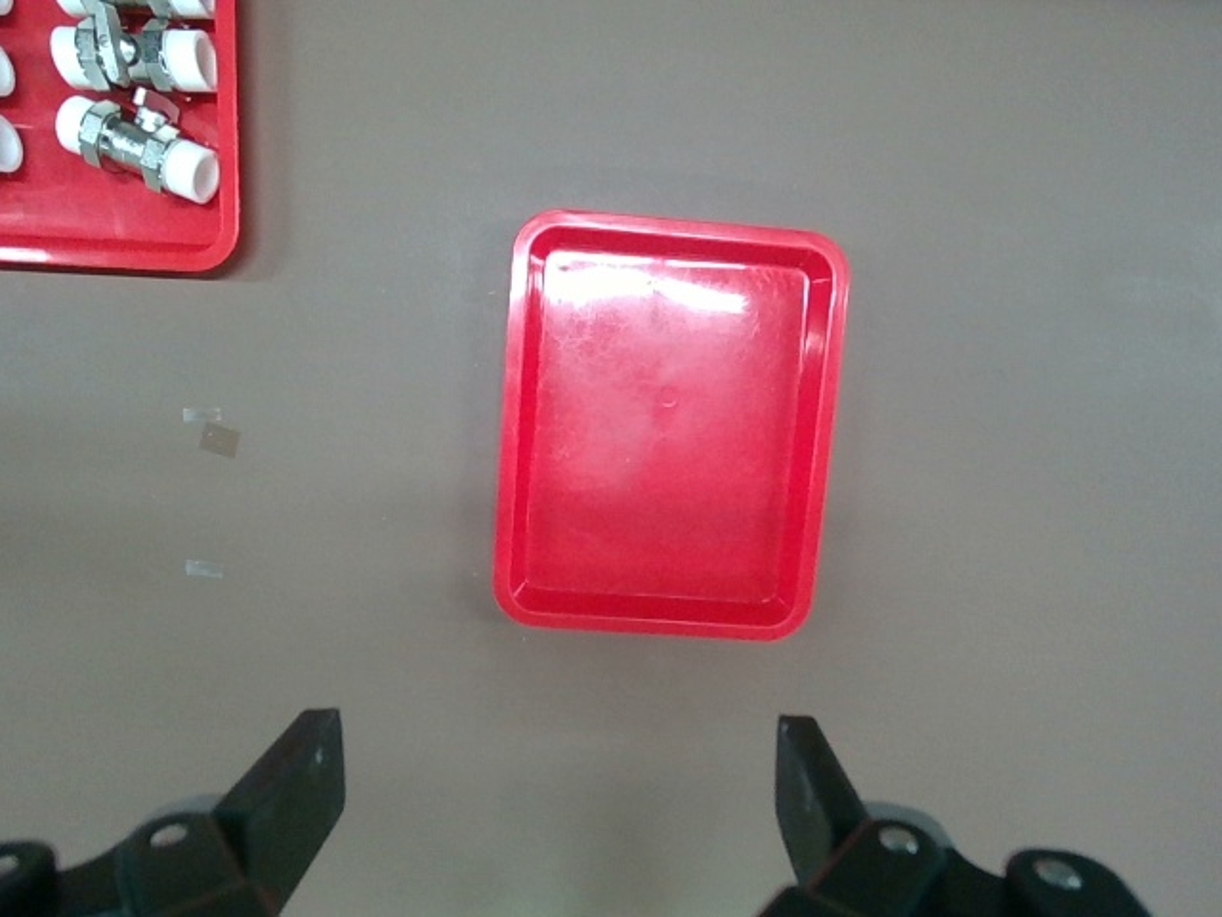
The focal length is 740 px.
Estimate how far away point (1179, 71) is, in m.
0.590
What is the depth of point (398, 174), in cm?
58.7
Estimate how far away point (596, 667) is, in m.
0.647
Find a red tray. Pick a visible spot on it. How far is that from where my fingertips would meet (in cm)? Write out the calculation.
Where the fingertips would meet: pixel (567, 730), depth ≈ 16.4 cm
Red tray: pixel (673, 354), depth ≈ 60.9 cm
Ahead = object depth - fingertip depth = 60.9 - 16.4 = 44.5 cm
Right of the fingertips ≈ 5.8 cm
Down from the fingertips ≈ -14.8 cm
Total distance = √(ahead² + right² + down²) = √(44.5² + 5.8² + (-14.8)²) = 47.3 cm
